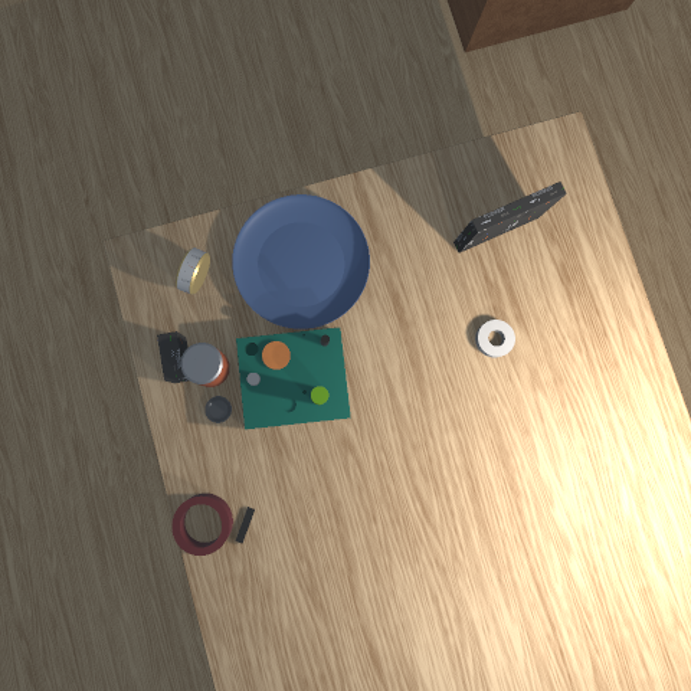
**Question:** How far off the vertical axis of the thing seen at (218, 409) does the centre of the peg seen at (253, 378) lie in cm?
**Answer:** Around 9.0 cm.

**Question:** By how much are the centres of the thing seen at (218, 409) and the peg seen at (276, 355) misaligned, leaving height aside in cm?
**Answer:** Around 14.9 cm.

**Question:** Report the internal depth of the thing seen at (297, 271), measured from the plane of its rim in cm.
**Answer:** Around 2.5 cm.

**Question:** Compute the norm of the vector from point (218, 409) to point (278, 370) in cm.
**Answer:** Around 14.7 cm.

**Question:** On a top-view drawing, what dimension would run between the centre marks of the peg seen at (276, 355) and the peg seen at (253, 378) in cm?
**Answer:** Around 6.0 cm.

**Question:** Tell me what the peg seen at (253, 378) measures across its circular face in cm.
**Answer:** Around 2.3 cm.

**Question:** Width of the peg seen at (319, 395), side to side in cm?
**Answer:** Around 3.1 cm.

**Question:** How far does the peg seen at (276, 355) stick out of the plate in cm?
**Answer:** Around 0.7 cm.

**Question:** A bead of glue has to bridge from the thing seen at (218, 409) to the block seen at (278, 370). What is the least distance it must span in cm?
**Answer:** Around 2.5 cm.

